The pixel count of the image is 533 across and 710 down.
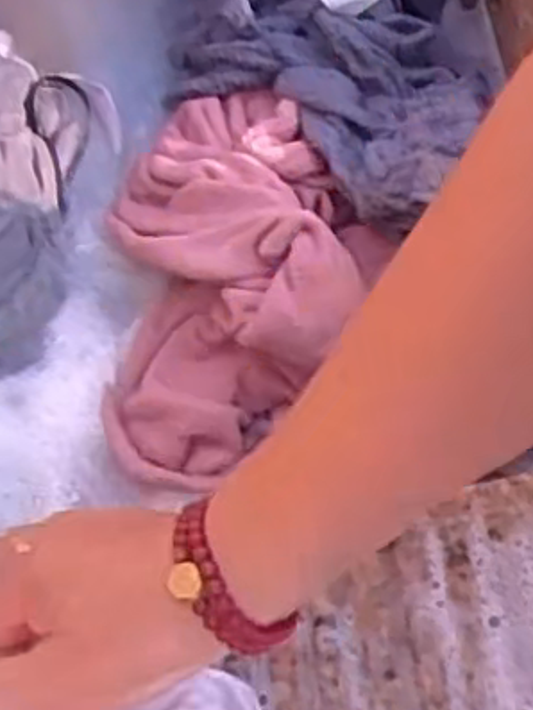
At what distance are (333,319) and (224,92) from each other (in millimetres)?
177

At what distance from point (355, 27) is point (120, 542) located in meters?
0.34

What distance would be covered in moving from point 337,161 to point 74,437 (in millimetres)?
205

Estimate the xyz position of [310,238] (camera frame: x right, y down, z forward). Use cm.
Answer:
(2.3, -6.0, 52.1)

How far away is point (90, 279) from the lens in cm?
59.9

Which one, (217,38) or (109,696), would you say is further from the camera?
(217,38)

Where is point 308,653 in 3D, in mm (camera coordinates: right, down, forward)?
(19, 123, 447)

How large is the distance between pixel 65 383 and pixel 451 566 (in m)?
0.24

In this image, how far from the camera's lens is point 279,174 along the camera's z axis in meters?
0.56

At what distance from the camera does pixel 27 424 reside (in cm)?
57.3

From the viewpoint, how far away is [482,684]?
16.73 inches

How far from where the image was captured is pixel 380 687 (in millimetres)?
436

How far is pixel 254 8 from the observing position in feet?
1.97

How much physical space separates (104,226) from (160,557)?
28.2 centimetres

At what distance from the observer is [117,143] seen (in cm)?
62.5

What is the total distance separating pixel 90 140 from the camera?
0.62 meters

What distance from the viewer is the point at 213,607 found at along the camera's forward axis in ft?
1.13

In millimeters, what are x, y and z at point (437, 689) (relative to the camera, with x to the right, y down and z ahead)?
(70, 134, 430)

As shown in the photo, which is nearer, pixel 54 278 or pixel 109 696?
pixel 109 696

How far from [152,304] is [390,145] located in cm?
16.0
